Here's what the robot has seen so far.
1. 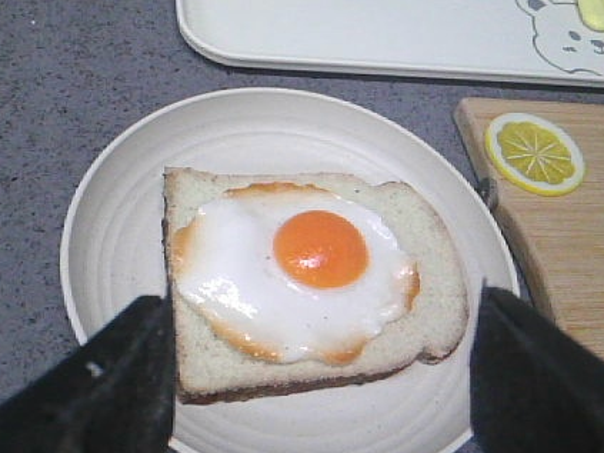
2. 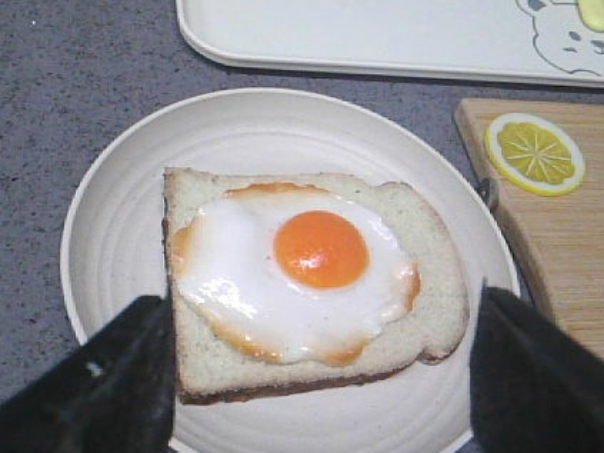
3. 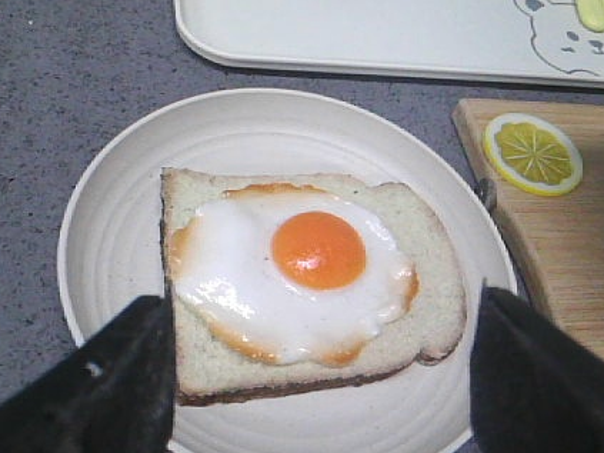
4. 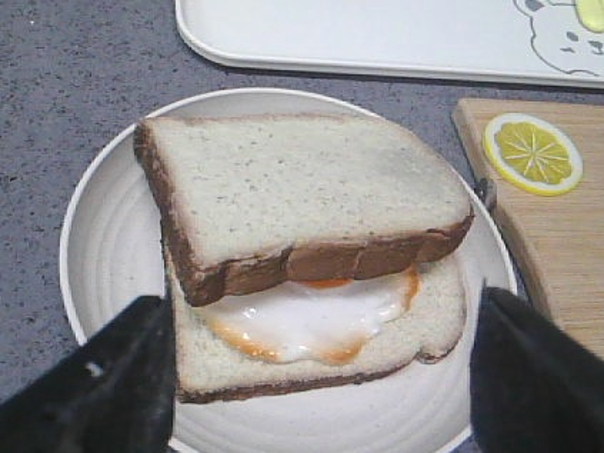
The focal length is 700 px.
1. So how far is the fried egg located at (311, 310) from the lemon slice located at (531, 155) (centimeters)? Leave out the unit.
17.3
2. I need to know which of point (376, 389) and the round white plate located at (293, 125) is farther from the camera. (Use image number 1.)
round white plate located at (293, 125)
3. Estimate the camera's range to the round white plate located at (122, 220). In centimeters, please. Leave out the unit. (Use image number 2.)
31.7
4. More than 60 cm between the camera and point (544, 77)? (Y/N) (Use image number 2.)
N
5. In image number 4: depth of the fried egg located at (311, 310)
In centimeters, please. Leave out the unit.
29.3
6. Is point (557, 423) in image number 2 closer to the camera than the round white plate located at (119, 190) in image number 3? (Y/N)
Y
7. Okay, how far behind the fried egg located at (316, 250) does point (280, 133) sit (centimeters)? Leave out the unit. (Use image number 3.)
6.2
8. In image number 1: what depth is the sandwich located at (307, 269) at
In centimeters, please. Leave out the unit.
29.8
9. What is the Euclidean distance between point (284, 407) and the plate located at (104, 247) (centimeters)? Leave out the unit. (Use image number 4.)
10.2
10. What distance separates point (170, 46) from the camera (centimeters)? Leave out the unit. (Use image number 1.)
40.0
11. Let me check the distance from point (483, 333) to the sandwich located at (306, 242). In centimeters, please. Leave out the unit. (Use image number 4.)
16.4
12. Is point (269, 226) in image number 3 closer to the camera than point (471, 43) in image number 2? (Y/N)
Y
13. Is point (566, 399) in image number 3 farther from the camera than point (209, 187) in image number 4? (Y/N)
N
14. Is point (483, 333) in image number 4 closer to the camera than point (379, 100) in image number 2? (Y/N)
Y
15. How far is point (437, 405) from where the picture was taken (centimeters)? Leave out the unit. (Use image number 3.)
29.8
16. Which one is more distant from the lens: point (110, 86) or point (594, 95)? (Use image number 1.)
point (594, 95)
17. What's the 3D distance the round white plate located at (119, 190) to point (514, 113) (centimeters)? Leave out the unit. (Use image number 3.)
23.0
